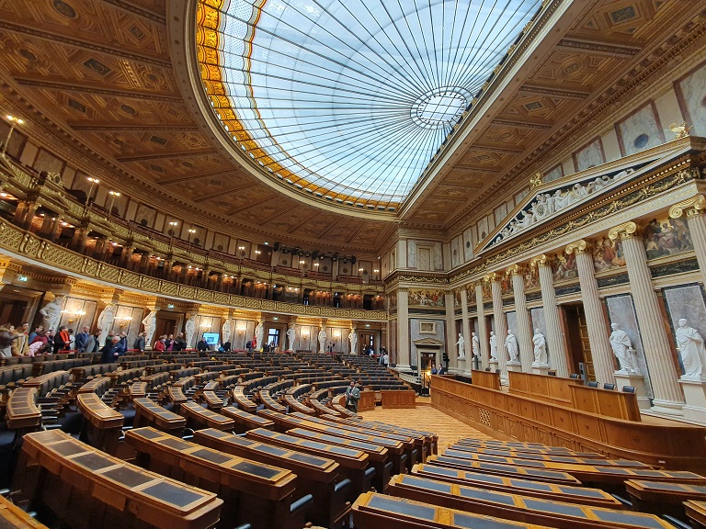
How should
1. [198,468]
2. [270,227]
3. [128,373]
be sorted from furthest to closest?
[270,227] > [128,373] > [198,468]

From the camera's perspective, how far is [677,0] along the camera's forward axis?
29.8 feet

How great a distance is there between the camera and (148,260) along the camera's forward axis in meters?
18.3

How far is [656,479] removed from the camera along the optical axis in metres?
2.94

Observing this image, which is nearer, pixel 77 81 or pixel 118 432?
pixel 118 432

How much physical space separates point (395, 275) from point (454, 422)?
44.8ft

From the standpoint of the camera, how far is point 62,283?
42.5 feet

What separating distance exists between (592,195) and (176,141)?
1865 cm

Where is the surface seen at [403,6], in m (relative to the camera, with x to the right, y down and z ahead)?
(1.81, -9.35, 11.09)

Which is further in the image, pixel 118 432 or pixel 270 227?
pixel 270 227

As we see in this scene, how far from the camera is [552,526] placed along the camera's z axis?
5.18 feet

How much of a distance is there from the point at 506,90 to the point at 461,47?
2764 millimetres

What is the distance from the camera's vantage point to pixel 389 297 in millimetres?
26130

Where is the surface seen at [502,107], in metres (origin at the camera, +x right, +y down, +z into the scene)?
(6.36, -6.68, 13.06)

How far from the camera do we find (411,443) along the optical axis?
3770mm

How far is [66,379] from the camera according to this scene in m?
6.05

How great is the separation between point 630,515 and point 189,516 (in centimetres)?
223

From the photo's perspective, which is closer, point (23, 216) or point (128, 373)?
point (128, 373)

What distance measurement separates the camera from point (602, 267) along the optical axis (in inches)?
442

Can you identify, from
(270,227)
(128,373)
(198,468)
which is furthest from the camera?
(270,227)

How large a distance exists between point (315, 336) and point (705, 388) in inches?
860

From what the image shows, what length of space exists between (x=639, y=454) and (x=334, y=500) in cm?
683

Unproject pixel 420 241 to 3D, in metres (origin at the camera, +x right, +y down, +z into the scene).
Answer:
(5.21, -1.81, 23.69)
